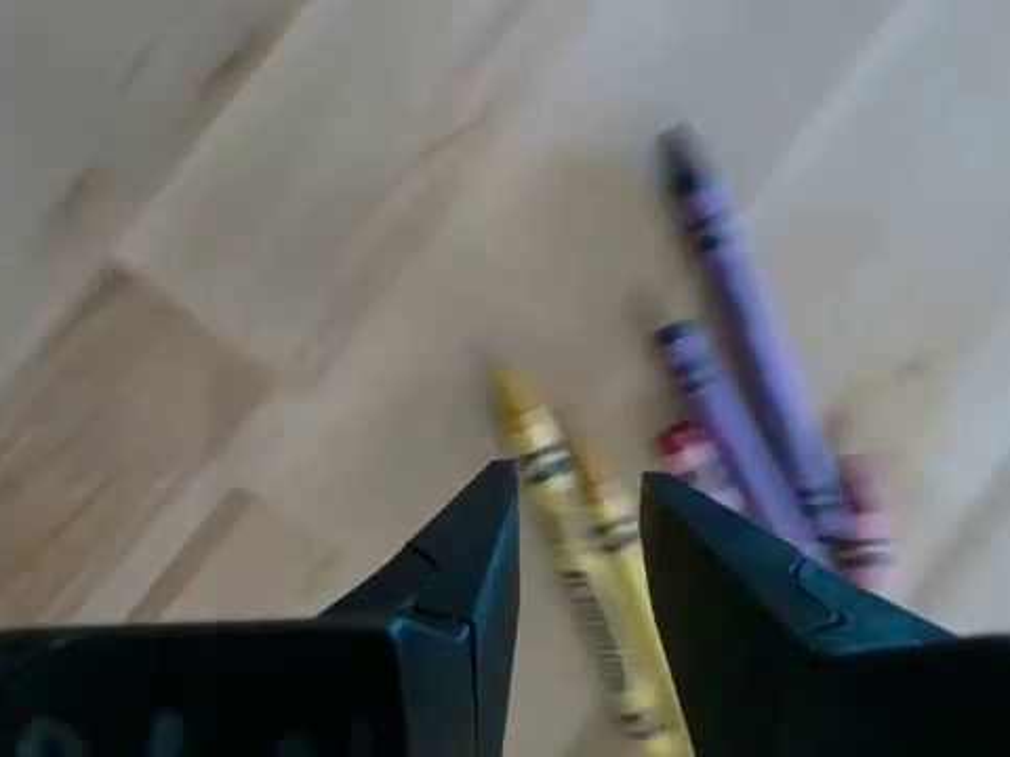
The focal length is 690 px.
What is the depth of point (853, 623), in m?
0.06
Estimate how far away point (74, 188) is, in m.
0.13
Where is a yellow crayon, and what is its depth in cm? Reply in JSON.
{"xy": [653, 726], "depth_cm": 14.7}
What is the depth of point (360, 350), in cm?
13.7
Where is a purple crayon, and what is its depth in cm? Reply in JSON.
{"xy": [710, 219], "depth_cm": 14.1}
